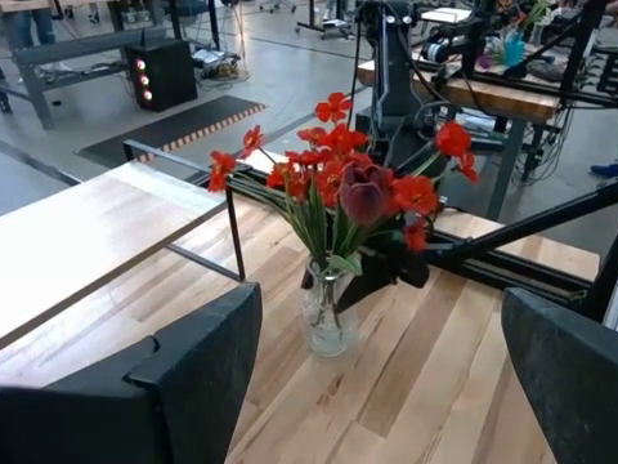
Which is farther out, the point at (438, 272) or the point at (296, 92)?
the point at (296, 92)
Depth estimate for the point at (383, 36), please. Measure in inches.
22.6 inches
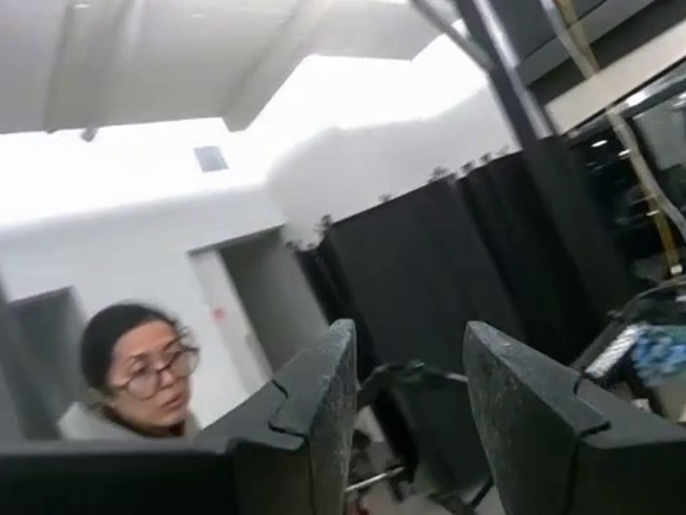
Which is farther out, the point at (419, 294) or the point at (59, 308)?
the point at (59, 308)
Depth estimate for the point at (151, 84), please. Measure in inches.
129.9 inches
